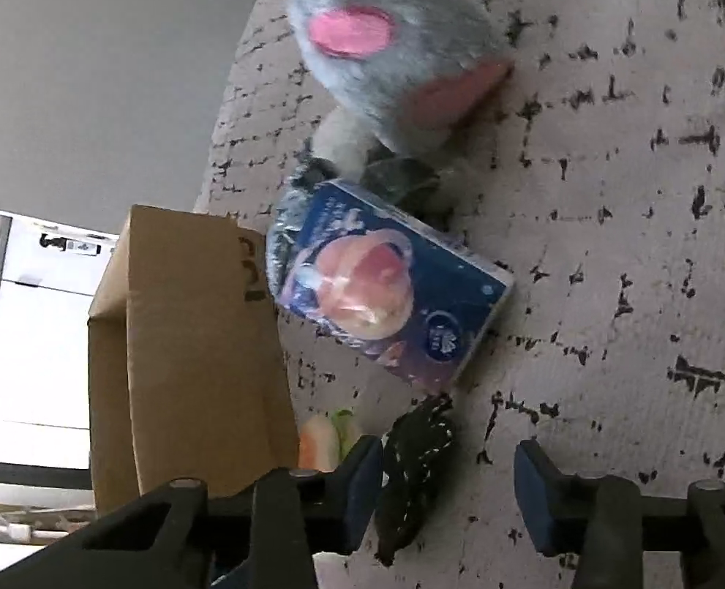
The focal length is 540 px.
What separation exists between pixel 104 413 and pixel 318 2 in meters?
0.346

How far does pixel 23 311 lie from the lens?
7.322ft

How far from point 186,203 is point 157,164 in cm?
13.3

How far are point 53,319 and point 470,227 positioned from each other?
2.621 m

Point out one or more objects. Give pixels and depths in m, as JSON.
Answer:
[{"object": "tissue pack", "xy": [393, 290], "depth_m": 0.182}, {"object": "box", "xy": [189, 349], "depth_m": 0.294}]

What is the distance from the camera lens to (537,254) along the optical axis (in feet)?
0.584

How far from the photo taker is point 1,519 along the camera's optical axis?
7.700ft

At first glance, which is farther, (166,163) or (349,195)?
(166,163)

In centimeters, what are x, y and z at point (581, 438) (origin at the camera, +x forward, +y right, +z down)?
(14.6, 6.3, 4.2)

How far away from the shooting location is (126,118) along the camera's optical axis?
1270 millimetres

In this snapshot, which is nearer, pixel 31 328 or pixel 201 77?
pixel 201 77

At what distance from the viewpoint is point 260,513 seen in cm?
8.0

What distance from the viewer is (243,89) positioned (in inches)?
17.92

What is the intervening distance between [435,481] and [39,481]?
3307 mm

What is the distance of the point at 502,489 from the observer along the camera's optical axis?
0.547ft

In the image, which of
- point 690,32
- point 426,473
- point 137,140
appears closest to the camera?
point 690,32

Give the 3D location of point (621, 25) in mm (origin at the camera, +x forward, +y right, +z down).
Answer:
(162, 88, -98)

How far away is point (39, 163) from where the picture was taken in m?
1.165
